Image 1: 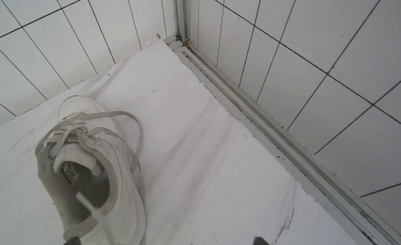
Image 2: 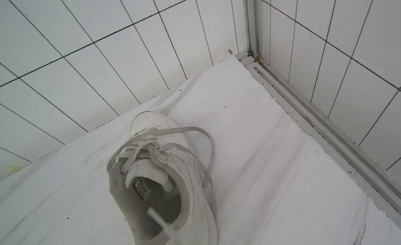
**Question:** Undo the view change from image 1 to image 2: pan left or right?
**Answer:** right

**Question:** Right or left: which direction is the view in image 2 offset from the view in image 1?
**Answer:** left

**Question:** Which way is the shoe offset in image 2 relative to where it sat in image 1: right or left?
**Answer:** right

